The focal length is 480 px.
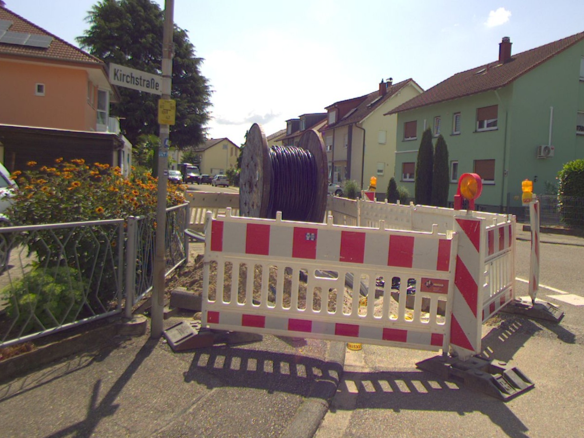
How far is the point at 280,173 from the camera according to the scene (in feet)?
30.8

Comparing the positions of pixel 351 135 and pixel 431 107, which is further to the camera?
pixel 351 135

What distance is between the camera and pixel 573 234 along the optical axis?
14444mm

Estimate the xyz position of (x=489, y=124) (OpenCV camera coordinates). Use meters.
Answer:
(10.40, -4.75, 24.31)

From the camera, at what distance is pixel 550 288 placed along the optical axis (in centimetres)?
655

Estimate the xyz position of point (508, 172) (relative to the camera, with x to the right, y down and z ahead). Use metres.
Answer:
(10.78, -2.20, 23.11)

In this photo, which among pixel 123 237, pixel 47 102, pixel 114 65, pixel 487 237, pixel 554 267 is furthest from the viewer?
pixel 47 102

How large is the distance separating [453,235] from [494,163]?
2195cm

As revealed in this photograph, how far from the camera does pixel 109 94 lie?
3622 cm

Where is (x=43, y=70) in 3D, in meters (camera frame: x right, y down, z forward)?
(-13.23, -7.68, 26.09)

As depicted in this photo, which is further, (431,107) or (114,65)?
(431,107)

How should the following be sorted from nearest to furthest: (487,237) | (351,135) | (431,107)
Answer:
(487,237) < (431,107) < (351,135)

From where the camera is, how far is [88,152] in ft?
42.5

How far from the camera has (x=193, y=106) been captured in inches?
1874

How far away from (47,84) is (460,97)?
22738 millimetres

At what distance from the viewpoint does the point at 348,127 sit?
42817 mm

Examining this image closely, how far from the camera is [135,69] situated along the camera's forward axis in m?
3.85

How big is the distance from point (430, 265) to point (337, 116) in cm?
4444

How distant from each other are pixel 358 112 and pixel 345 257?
38521 mm

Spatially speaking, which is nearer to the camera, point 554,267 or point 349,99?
point 554,267

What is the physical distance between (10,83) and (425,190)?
72.0 ft

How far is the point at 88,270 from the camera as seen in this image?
182 inches

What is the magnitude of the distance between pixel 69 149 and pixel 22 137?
1.12 meters
